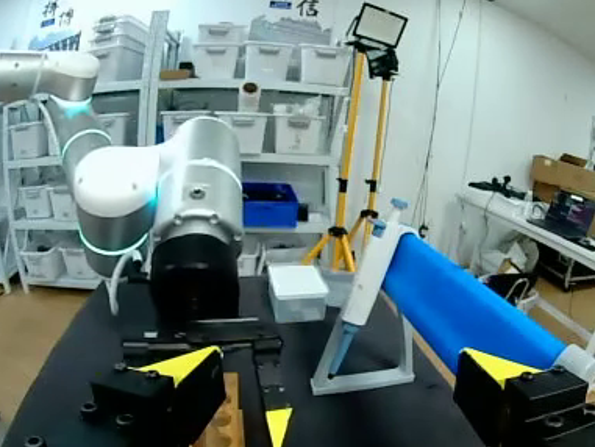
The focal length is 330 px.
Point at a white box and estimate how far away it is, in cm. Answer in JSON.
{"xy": [299, 293], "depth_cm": 61.8}
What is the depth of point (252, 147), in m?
1.710
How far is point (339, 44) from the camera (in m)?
2.132
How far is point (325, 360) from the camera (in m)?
0.443
